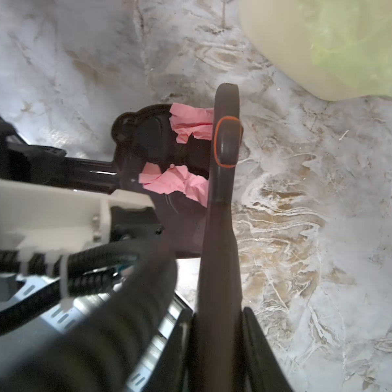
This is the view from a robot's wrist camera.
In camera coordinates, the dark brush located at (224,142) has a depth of 0.137 m.
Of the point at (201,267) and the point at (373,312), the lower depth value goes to the point at (201,267).
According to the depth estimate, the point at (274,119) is 0.274 m from the camera.
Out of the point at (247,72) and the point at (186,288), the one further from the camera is the point at (186,288).
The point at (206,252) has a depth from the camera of 0.114 m.
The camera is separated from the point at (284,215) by 0.300 m.
